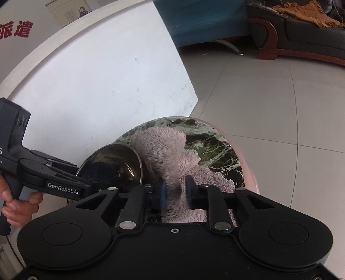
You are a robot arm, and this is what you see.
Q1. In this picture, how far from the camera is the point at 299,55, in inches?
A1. Close to 35.8 in.

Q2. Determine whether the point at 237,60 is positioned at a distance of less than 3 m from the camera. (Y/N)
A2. Y

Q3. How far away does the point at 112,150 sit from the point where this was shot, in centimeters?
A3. 19.1 cm.

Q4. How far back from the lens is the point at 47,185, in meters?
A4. Close to 0.132 m.

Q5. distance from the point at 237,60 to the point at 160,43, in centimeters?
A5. Around 90.3 cm, point to point.

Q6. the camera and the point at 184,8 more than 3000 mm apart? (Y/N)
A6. N

